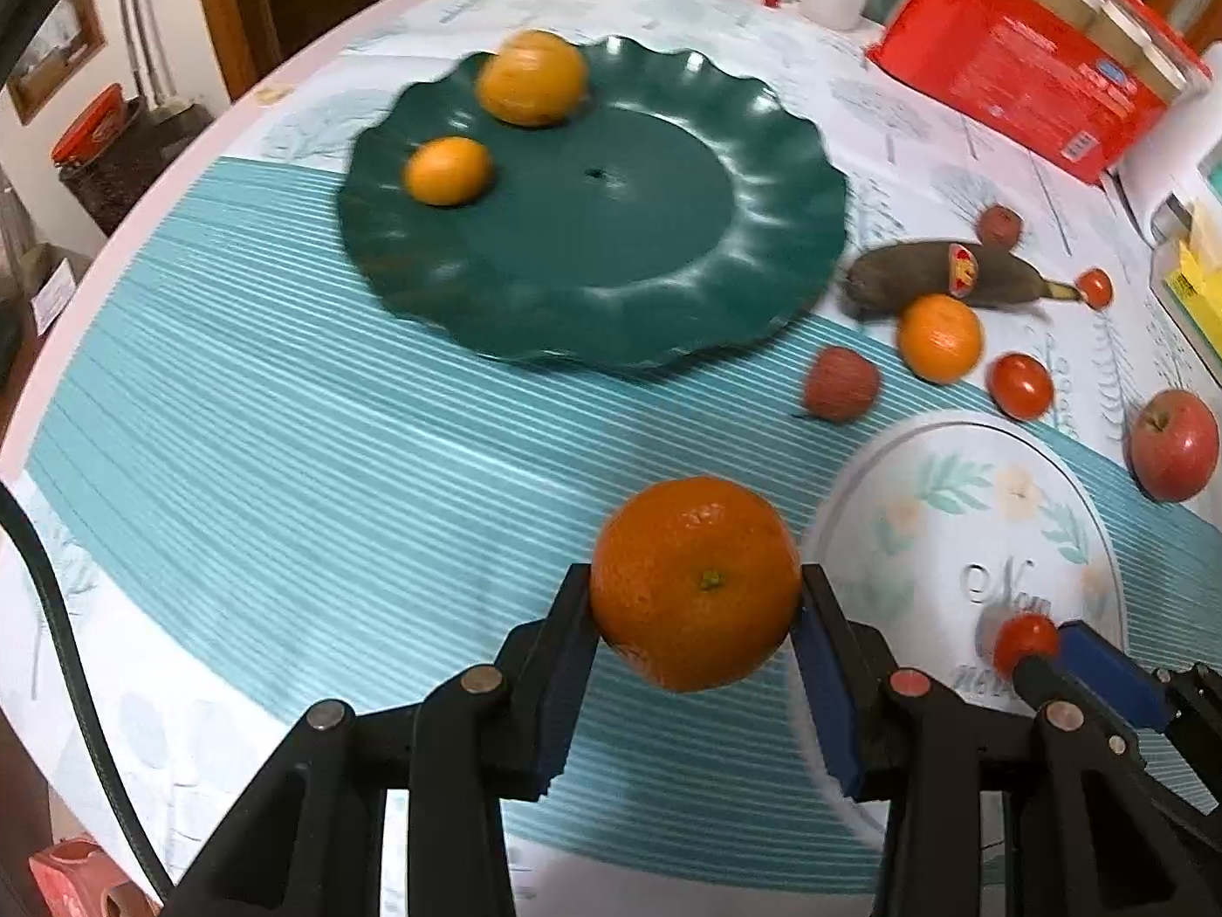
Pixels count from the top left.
Question: Is the left half of the image free of the tomato at column 1018, row 382?
[A] yes [B] no
Answer: A

Question: If the image's left-right axis were kept as is, which side of the tomato at column 1018, row 382 would the big orange at column 697, row 579 be on: left or right?
[A] right [B] left
Answer: B

Question: If fog creeps into the image from the bottom edge, which of the tomato at column 1018, row 382 or the big orange at column 697, row 579 is swallowed first?
[A] the tomato [B] the big orange
Answer: B

